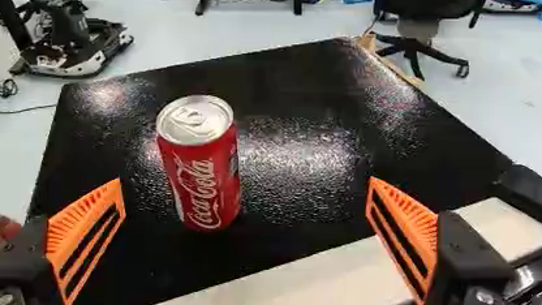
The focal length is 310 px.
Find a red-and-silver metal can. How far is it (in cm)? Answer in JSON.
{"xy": [196, 125], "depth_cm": 21.3}
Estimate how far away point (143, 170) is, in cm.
32.0
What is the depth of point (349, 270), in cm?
23.2
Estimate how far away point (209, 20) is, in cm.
266.2
